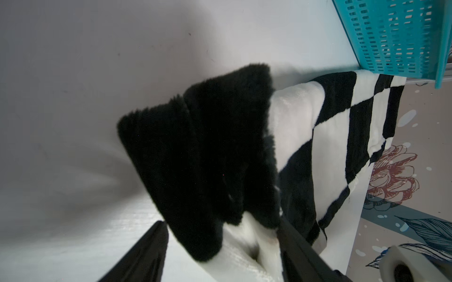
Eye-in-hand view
Cam-frame gripper up/down to face the teal basket at (399, 33) = Up.
the teal basket at (399, 33) L/R of the fingertips = Right.
the teal basket at (399, 33) range from camera = 22 cm.
